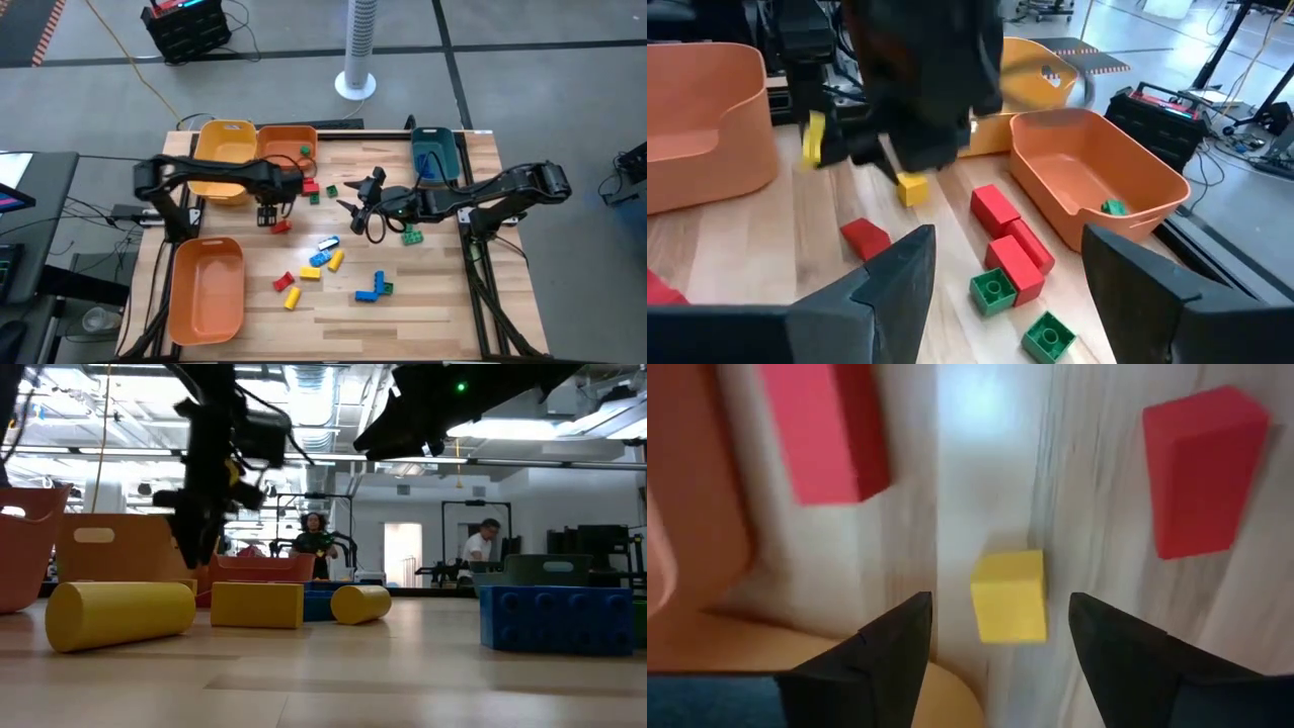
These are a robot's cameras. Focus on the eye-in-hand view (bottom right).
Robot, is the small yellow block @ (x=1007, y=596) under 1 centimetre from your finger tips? No
